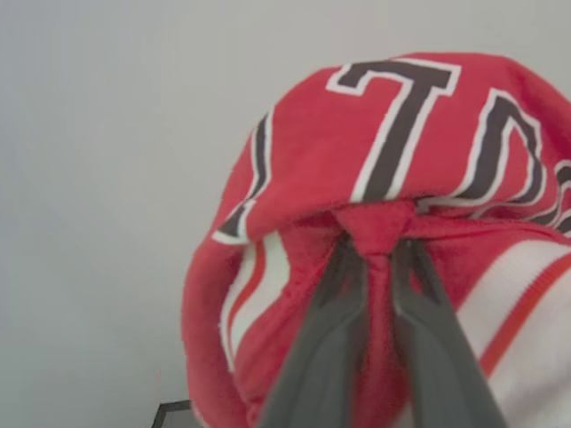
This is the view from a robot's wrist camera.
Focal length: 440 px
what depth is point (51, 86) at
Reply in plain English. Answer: Judging by eye, point (51, 86) is 0.534 meters from the camera.
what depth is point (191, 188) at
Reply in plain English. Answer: Judging by eye, point (191, 188) is 0.601 meters from the camera.
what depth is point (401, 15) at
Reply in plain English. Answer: Judging by eye, point (401, 15) is 0.410 meters from the camera.
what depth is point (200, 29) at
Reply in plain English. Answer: Judging by eye, point (200, 29) is 0.459 meters from the camera.
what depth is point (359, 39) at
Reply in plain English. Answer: Judging by eye, point (359, 39) is 0.434 meters from the camera.
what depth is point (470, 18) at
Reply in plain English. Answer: Judging by eye, point (470, 18) is 0.397 meters from the camera.
